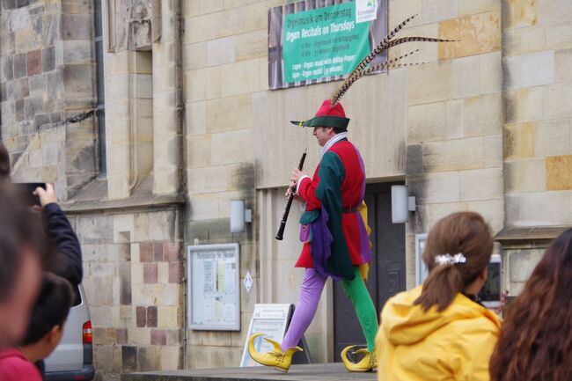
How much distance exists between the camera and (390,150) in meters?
22.4

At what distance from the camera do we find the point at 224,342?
25725mm

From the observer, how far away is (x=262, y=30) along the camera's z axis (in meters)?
25.1

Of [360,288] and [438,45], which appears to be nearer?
[360,288]

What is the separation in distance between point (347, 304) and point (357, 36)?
3.21m

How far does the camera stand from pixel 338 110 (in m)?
15.6

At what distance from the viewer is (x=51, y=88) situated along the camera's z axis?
30.9 meters

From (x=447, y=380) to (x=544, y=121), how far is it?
13403 mm

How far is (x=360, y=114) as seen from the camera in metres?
22.9

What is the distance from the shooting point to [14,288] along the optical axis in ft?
9.40

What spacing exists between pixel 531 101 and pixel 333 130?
4.61 m

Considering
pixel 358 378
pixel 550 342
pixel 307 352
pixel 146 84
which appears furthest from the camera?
pixel 146 84

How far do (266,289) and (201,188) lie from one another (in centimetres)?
189

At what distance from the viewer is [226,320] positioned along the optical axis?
84.1 ft

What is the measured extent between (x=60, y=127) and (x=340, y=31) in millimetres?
8113

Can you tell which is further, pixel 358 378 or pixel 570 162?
pixel 570 162

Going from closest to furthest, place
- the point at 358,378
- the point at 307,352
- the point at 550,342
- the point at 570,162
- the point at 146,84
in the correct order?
the point at 550,342 → the point at 358,378 → the point at 570,162 → the point at 307,352 → the point at 146,84

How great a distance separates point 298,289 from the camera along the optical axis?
2476cm

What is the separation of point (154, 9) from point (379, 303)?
5.41 metres

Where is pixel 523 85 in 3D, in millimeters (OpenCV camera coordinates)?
(2023, -893, 19868)

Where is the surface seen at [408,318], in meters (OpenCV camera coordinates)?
(0.33, 0.35, 6.33)

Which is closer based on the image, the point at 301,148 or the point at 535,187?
the point at 535,187

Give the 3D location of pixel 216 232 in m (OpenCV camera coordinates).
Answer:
(-0.78, 0.47, 26.09)
